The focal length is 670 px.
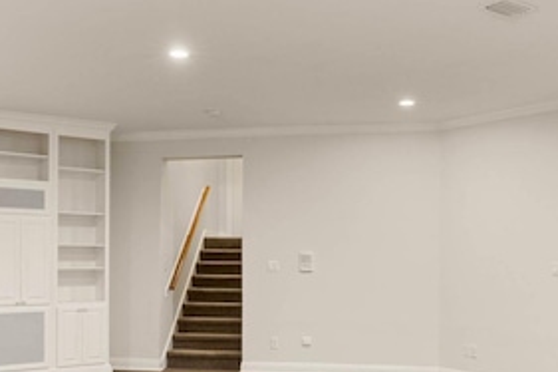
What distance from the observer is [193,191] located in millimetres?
10463

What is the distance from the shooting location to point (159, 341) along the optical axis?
7.58 meters

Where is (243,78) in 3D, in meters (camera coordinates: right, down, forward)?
(-0.30, -0.86, 5.59)

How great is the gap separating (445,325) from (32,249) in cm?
438

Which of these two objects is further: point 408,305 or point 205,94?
point 408,305

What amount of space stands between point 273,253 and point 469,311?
7.08 feet

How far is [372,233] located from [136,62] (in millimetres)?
3427

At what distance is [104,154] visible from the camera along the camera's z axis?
744cm

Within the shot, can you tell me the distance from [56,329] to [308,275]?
9.10 ft

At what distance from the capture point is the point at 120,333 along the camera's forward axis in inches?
299

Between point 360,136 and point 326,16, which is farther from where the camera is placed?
point 360,136

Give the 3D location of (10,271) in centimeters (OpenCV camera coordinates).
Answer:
(-267, 84, 643)

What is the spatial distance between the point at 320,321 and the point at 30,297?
3098 millimetres

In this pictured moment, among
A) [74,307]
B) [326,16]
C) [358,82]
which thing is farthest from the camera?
[74,307]

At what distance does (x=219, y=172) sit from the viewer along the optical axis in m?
11.9

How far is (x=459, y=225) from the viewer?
7.19 m

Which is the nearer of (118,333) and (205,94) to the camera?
(205,94)

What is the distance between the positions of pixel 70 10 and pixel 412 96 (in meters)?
3.33

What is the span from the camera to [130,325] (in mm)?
7600

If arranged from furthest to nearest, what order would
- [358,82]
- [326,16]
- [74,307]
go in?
[74,307], [358,82], [326,16]

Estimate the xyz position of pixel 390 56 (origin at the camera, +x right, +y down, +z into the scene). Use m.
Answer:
(0.79, -0.91, 5.08)

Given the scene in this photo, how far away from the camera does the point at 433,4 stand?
409 cm

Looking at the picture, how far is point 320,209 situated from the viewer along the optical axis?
7.50 m
